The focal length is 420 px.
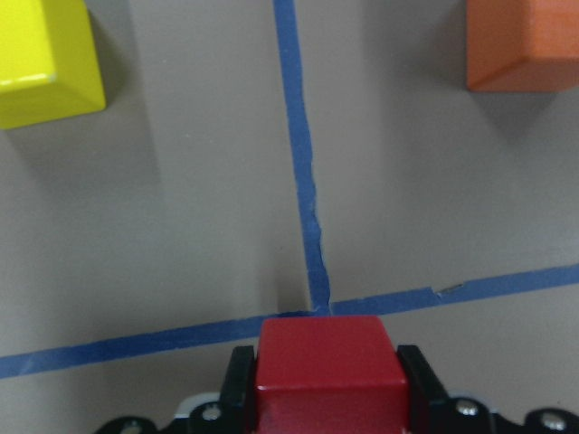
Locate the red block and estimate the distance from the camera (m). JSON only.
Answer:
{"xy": [327, 370], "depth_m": 0.138}

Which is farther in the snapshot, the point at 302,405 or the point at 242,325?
the point at 242,325

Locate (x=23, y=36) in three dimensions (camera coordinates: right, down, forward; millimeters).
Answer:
(-91, -62, 142)

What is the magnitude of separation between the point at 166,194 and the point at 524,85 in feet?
0.56

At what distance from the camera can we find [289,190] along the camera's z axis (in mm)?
199

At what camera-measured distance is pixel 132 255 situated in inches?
7.69

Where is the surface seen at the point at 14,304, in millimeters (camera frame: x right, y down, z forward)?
(-128, 39, 193)

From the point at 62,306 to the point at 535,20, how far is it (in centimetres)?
23.0

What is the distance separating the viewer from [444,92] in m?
0.20

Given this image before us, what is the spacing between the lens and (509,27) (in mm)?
165

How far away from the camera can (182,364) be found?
0.20m

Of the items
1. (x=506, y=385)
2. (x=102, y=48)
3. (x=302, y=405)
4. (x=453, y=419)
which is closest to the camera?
(x=453, y=419)

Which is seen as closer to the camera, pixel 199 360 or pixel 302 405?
pixel 302 405

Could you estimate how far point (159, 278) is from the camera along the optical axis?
0.645ft

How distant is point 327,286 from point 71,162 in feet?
0.43

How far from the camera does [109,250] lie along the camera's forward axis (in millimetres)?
195

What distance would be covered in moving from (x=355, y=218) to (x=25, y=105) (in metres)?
0.14

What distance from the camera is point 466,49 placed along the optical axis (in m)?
0.20
